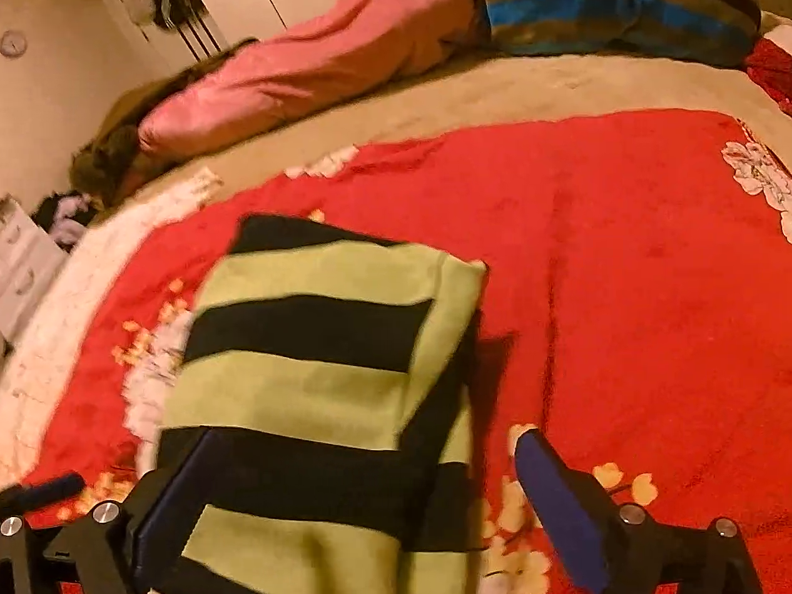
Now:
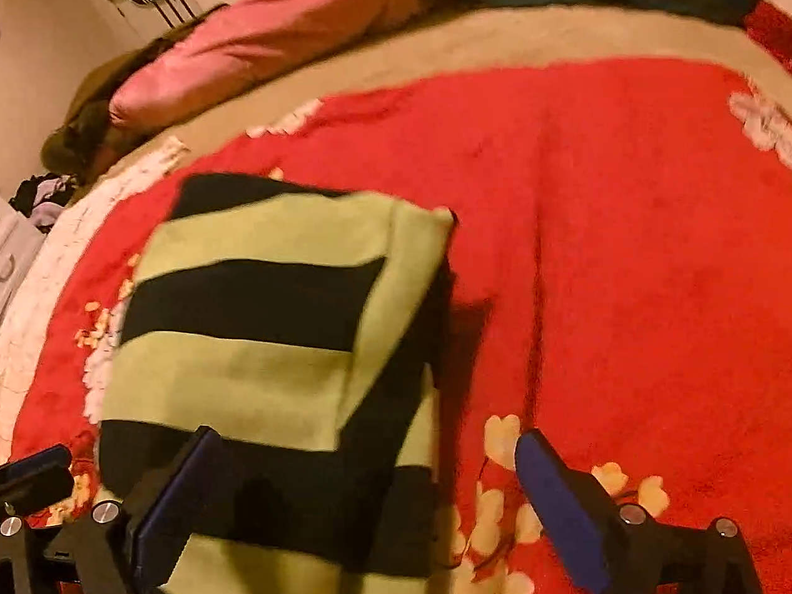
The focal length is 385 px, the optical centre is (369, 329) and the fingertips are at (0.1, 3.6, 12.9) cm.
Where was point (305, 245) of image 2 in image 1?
[364, 285]
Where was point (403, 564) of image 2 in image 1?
[447, 542]
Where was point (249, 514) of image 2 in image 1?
[323, 504]
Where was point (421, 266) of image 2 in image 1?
[462, 306]
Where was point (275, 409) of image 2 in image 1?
[344, 418]
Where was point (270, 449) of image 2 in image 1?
[339, 449]
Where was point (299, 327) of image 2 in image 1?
[363, 353]
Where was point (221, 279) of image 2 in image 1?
[290, 311]
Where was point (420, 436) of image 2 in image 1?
[459, 440]
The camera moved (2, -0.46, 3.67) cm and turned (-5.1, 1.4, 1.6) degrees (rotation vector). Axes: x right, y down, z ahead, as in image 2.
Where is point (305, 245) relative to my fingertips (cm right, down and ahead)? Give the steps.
Same point in image 1: (364, 285)
Lens distortion: small
Corrected for the turn = (364, 285) rotated by (5.1, -1.4, -1.6) degrees = (353, 250)
Shift in x = 353 − 305 = 48 px
Pixels from centre = 353 − 369 = -16 px
Depth = (focal length × move right − pixels from centre × move ahead) ÷ shift = (385 × 2 − (-16) × 3.67) ÷ 48 = (770 − (-58.72)) ÷ 48 = 828.72 ÷ 48 = 17.3 cm
Right of the camera = (x − centre x) × depth ÷ focal length = (305 − 369) × 17.3 ÷ 385 = -2.9 cm
Down from the camera = (y − centre y) × depth ÷ focal length = (245 − 329) × 17.3 ÷ 385 = -3.8 cm
Offset = (right, down, depth) − fingertips = (-2.9, -3.8, 17.3) − (0.1, 3.6, 12.9) = (-3.0, -7.4, 4.4) cm
Would closing now pinch that exact spot? no
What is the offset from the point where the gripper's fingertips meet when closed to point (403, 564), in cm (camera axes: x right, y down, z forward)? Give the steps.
Same point in image 1: (447, 542)
Lens distortion: large, but it has little effect on this depth
Corrected for the turn = (447, 542) rotated by (5.1, -1.4, -1.6) degrees = (439, 496)
Shift in y = 496 − 564 = -68 px
Pixels from centre = 496 − 329 = 167 px
Depth = (focal length × move down − pixels from centre × move ahead) ÷ shift = (385 × (-0.46) − 167 × 3.67) ÷ (-68) = (-177.1 − 612.89) ÷ (-68) = -789.99 ÷ (-68) = 11.6 cm
Right of the camera ≈ 1.2 cm
Down from the camera ≈ 8.2 cm
Offset = (right, down, depth) − fingertips = (1.2, 8.2, 11.6) − (0.1, 3.6, 12.9) = (1.1, 4.6, -1.3) cm
Would closing now pinch that exact spot? no
